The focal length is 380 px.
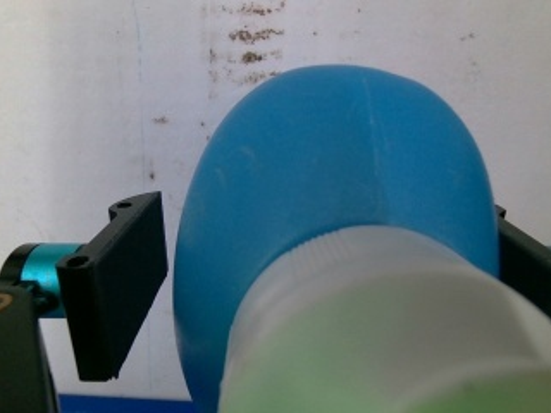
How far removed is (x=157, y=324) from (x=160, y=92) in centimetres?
14.3

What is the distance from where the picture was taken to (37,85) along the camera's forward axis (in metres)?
0.198

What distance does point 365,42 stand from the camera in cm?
20.1

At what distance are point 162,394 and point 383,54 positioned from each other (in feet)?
0.832

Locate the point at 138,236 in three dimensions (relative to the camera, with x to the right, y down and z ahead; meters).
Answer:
(-0.033, 0.007, 0.090)

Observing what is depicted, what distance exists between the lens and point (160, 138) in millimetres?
209

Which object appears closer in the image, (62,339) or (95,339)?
(95,339)

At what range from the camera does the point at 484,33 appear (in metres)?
0.204

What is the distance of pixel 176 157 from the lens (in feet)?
0.694

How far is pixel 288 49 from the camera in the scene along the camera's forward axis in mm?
200

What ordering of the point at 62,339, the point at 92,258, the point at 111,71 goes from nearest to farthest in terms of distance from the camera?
1. the point at 92,258
2. the point at 111,71
3. the point at 62,339

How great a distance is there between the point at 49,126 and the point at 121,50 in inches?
2.32

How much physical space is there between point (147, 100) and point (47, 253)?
0.142 metres

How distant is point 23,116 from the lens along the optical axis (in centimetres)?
20.2

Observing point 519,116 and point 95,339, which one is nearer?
point 95,339

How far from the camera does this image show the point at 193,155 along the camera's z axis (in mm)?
212

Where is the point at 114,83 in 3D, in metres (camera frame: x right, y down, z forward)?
(-0.087, -0.067, 0.200)

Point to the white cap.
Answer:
(384,336)
